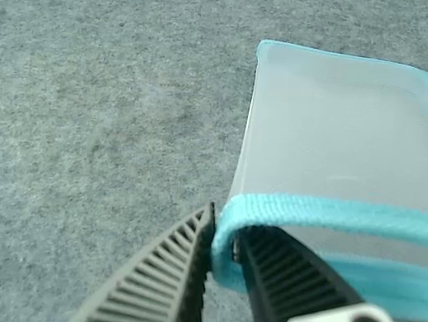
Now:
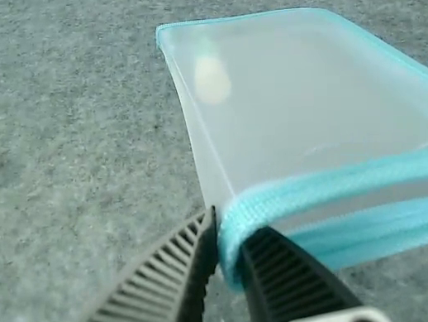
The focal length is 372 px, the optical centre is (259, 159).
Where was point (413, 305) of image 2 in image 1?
out of view
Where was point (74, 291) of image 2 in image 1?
hidden
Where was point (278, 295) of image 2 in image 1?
on the gripper
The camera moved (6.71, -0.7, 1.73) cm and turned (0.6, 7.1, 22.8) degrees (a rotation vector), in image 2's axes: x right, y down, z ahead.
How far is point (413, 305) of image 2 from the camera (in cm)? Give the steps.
Same point in image 1: out of view, so can't triangulate
Depth ~ 17.0 cm
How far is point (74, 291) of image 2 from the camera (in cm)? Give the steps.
Same point in image 1: hidden, so can't triangulate
Depth ~ 18.7 cm
